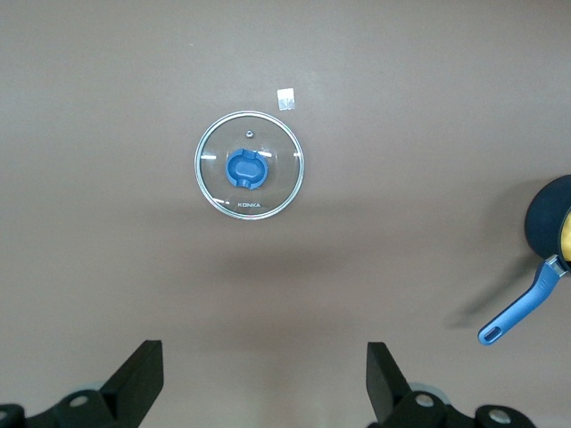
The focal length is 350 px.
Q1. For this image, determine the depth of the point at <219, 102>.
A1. approximately 52.2 centimeters

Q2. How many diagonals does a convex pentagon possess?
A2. A convex pentagon possesses five diagonals.

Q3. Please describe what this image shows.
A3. A round glass lid with a blue knob lies on a plain greyish surface near a small white label, with a blue-handled pan partly visible at the right and two black gripper fingers at the bottom.

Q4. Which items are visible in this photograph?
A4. Glass lid, handled pan, small white label, black gripper fingers

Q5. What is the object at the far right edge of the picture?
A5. A pan with a blue handle

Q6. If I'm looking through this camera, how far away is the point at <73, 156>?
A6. approximately 53.5 centimeters

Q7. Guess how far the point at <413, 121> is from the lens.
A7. approximately 53.7 centimeters

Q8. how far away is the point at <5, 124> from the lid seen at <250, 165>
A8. approximately 37.7 centimeters

